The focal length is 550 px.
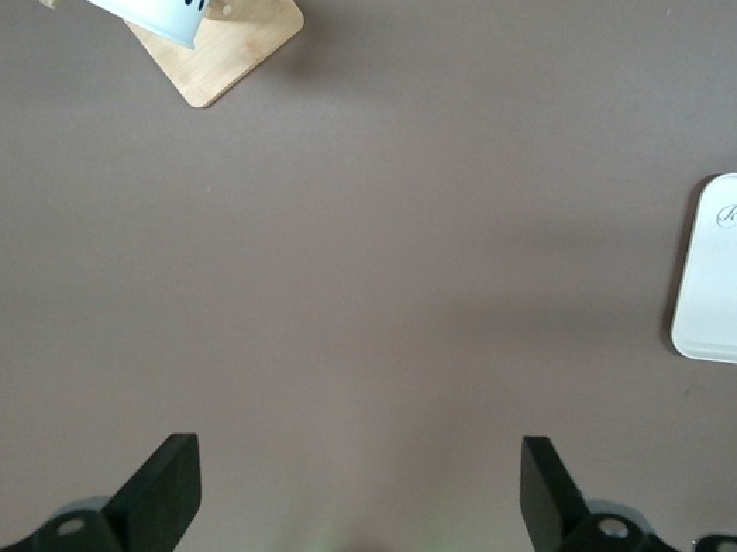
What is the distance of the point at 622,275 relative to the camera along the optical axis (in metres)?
0.626

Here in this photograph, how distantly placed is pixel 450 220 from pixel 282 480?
1.296 feet

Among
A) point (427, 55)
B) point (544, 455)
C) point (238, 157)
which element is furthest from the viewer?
point (238, 157)

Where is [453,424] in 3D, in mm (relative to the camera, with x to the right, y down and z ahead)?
(106, 185, 680)

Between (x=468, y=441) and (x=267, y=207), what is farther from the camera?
(x=468, y=441)

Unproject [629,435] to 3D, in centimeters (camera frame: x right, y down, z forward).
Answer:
(32.4, 19.9, 66.7)

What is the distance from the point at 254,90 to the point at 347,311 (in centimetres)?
27.5

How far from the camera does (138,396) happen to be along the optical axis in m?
0.701

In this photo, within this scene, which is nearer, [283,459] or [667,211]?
[667,211]

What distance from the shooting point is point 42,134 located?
0.640 meters

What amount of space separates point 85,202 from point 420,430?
19.21 inches

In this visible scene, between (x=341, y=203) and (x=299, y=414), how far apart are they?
0.884 feet

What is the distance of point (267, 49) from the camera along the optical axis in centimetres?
59.4

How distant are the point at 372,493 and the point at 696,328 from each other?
447 millimetres

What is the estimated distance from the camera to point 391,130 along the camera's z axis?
611 mm

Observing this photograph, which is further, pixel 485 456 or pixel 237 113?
pixel 485 456

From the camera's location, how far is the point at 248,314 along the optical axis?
0.669 m

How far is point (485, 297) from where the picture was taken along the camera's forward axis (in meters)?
0.644

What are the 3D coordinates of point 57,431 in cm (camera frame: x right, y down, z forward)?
(-39.8, 19.9, 71.9)

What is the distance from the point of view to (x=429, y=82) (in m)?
0.597

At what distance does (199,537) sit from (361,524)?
0.710 ft

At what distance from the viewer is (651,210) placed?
608 mm

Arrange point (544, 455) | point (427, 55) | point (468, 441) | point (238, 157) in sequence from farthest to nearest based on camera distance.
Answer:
point (468, 441), point (238, 157), point (427, 55), point (544, 455)
